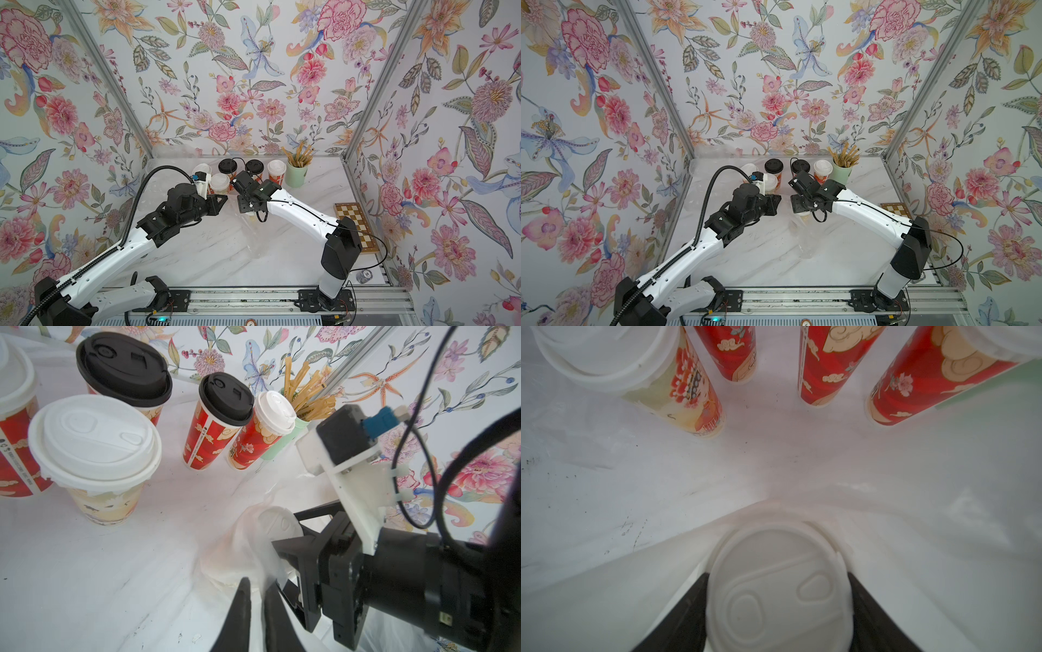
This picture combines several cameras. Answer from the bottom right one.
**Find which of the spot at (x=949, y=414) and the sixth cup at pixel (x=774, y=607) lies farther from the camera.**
The spot at (x=949, y=414).

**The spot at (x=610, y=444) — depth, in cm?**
28.0 cm.

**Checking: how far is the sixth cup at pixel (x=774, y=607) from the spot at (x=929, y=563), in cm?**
28.7 cm.

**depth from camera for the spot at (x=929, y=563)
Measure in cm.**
25.8 cm.

